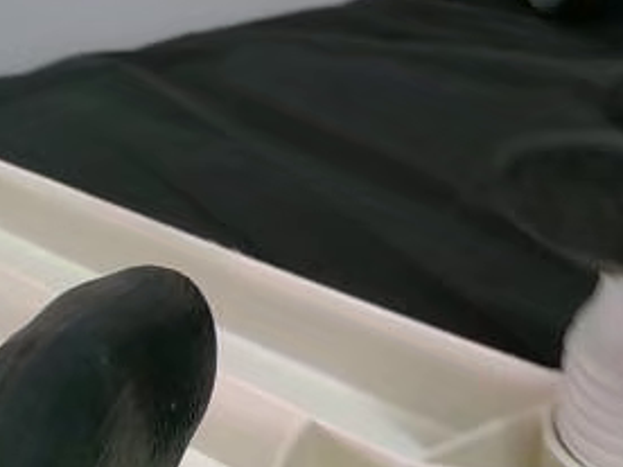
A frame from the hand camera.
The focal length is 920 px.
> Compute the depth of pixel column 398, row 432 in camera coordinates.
Approx. 27.0 centimeters
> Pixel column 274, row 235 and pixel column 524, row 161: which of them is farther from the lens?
Pixel column 274, row 235
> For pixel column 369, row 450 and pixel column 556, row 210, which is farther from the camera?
Pixel column 369, row 450
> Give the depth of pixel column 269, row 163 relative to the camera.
Approx. 43.8 centimeters
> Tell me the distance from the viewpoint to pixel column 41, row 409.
Approx. 6.9 centimeters
